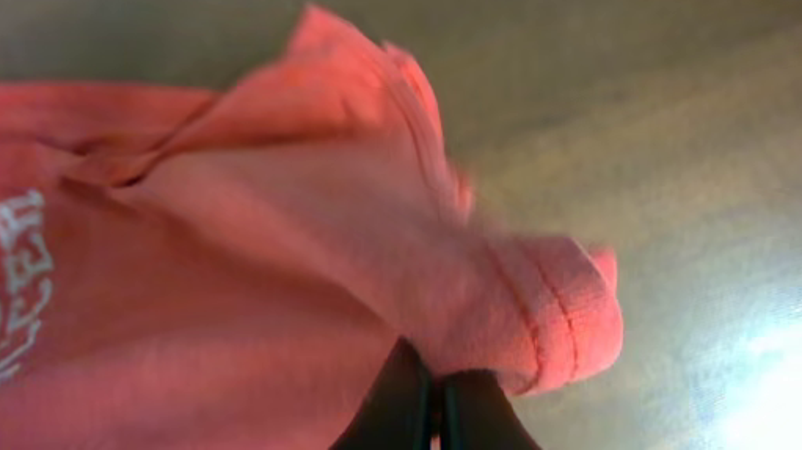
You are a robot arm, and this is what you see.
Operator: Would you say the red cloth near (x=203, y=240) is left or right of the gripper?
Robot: I'd say left.
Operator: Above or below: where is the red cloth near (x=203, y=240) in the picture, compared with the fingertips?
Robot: In the picture, the red cloth near (x=203, y=240) is above the fingertips.
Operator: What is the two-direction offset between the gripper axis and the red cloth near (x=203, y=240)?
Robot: Move 172 mm left and 135 mm down.
